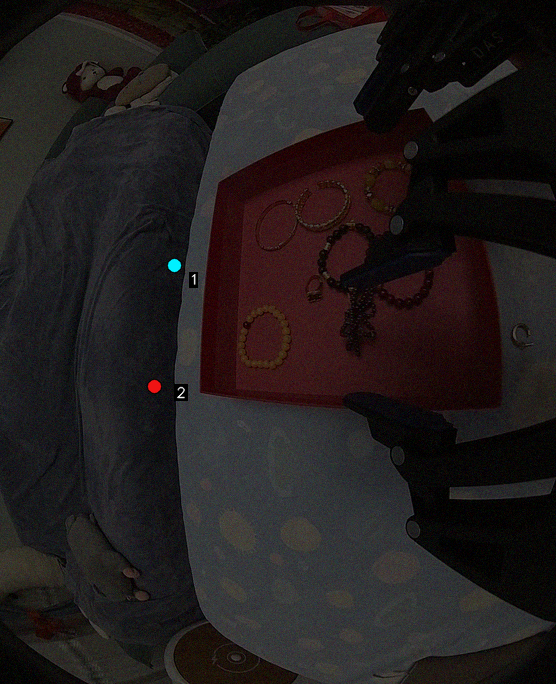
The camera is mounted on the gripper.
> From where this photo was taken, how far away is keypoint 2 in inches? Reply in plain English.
About 26.5 inches from the camera.
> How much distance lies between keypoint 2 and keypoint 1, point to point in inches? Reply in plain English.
About 14.9 inches, straight-line.
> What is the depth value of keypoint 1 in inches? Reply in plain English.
That's 30.0 inches.
